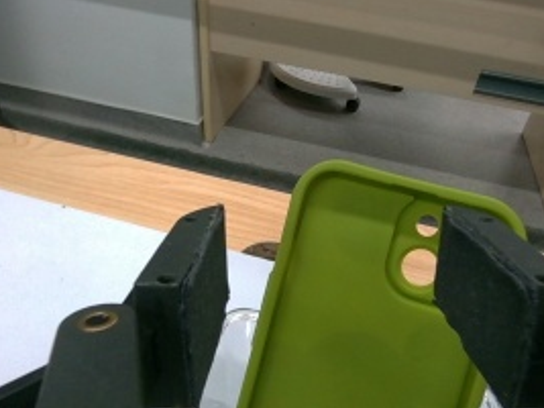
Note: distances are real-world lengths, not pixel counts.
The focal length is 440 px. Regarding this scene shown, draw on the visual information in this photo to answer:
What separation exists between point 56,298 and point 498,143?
1.807m

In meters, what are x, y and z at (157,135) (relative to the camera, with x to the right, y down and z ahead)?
(-0.398, -0.239, 1.577)

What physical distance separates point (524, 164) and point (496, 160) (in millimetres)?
107

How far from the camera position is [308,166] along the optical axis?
149.4 cm

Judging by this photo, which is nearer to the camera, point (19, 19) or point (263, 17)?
point (263, 17)

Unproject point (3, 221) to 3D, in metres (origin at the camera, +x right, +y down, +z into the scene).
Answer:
(-0.177, 0.012, 0.299)

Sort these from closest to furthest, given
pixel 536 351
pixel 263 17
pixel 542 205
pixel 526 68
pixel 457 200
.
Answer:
pixel 536 351 < pixel 457 200 < pixel 526 68 < pixel 263 17 < pixel 542 205

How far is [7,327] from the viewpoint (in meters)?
0.237

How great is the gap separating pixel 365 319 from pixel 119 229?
0.201 meters

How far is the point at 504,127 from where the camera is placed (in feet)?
6.010

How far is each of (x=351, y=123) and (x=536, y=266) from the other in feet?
5.690

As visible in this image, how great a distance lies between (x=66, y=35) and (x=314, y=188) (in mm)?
1543

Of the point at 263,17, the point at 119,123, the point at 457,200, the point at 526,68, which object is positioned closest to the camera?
the point at 457,200

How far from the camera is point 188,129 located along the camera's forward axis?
152.9 cm

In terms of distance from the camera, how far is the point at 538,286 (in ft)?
0.219

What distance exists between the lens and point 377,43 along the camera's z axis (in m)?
1.196

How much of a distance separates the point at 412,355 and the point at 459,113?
1971mm

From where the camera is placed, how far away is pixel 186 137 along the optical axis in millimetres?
1547

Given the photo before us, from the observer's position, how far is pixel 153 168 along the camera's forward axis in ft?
1.276

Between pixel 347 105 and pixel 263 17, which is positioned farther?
pixel 347 105

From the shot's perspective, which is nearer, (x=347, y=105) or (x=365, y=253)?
(x=365, y=253)

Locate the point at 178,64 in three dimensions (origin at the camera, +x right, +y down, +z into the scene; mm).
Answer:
(-288, -432, 1391)

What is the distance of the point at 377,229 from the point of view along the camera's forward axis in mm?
152
